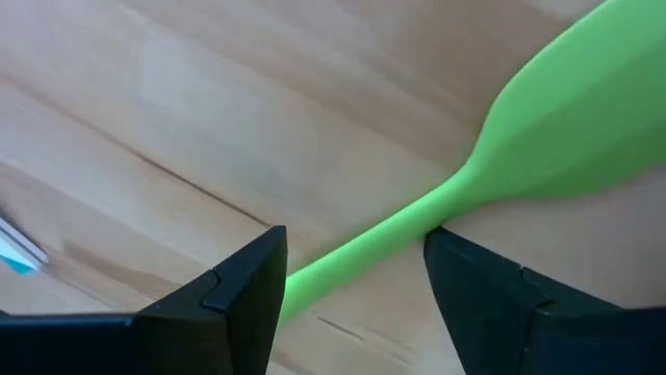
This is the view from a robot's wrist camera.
[request] Work out where to send the fingers, relative to themselves, to reach the green spatula located at (572, 135). Don't use digits.
[reply] Right by forty-six millimetres, up by thirty-nine millimetres, back by seventeen millimetres.
[request] What planar move lines the claw up with the green handle located at (399, 230), no forward motion? Don't use digits.
[reply] Right by nine millimetres, up by eight millimetres.
